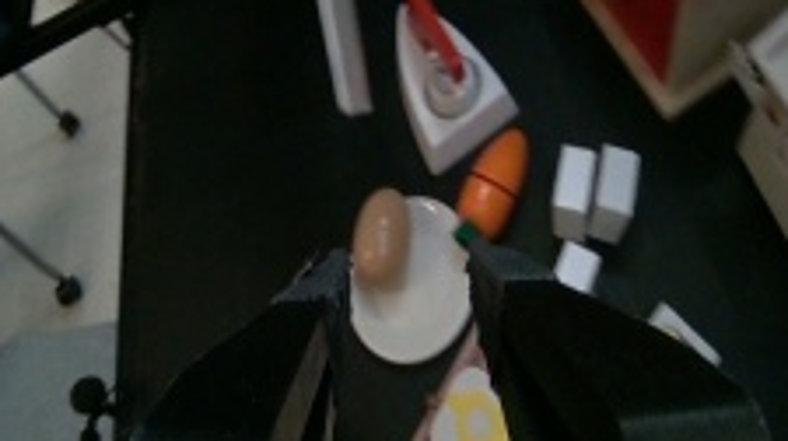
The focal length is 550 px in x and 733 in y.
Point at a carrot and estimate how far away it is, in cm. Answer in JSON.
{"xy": [495, 180], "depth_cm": 39.3}
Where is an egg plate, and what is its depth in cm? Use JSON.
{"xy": [411, 316], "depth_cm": 40.7}
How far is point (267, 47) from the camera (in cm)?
56.9
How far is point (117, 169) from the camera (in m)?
1.898
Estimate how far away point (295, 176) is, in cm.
49.4
